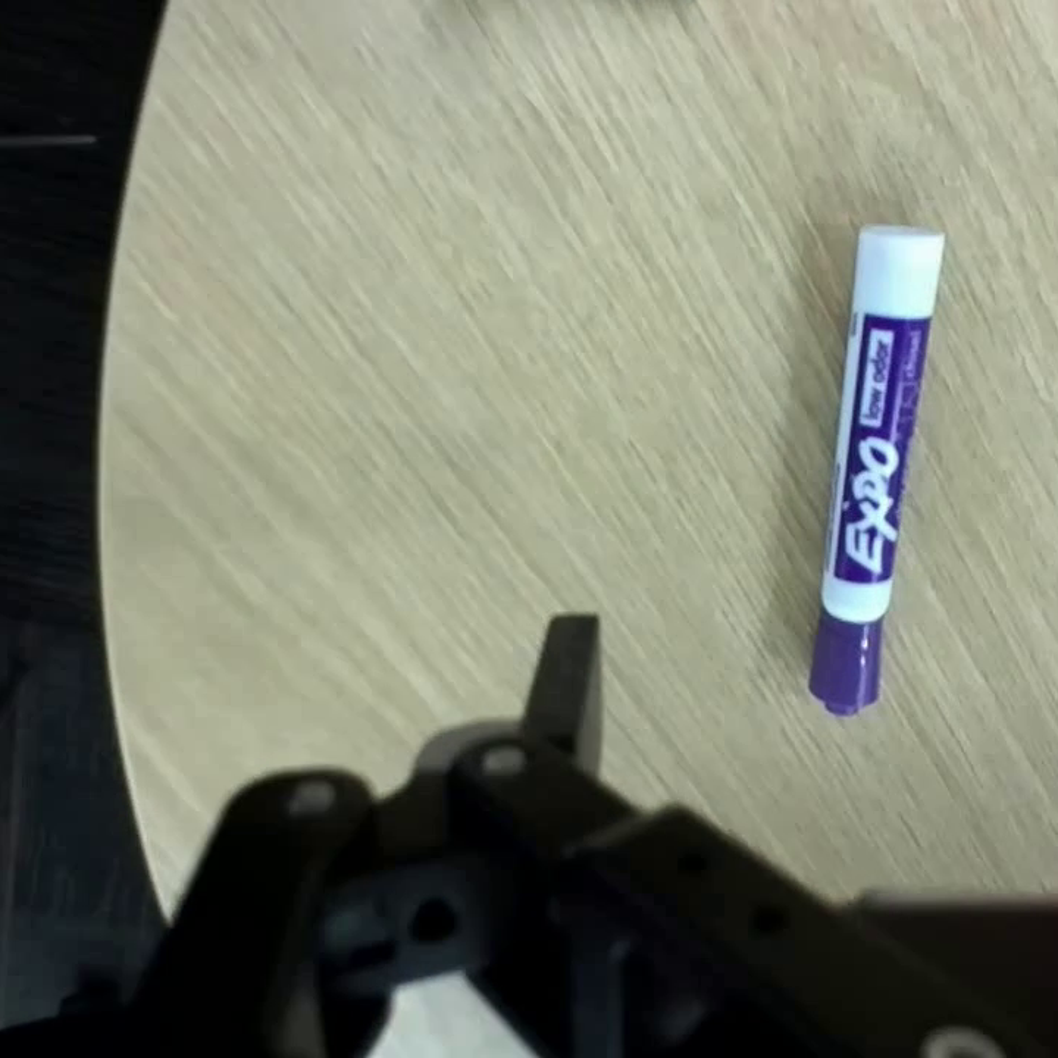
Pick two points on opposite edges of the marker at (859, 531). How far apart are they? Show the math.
Physical size ≈ 12.4 cm
Edge pixels: (834, 712), (903, 226)
Apparent size = √((903 - 834)² + (712 - 226)²) = 491 px
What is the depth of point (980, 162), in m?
0.250
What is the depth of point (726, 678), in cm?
29.3
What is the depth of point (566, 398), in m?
0.263
